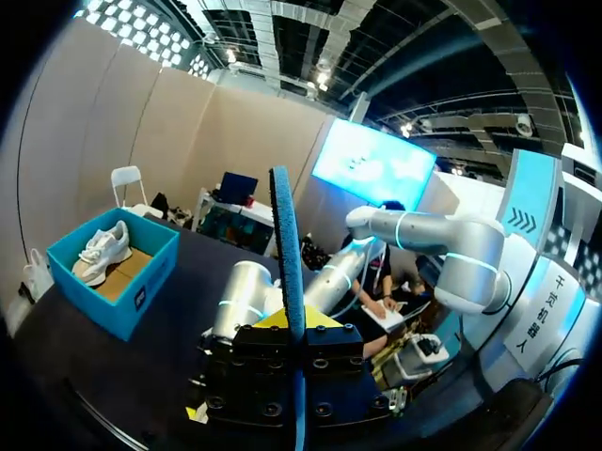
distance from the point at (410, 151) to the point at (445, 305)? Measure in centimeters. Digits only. 147.9
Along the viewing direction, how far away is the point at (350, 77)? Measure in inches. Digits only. 213.6
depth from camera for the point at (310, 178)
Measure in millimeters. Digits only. 2127
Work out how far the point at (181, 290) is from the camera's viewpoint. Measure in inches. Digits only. 20.9
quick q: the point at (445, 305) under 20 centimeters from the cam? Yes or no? No
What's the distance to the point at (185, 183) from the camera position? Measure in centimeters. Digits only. 221.6
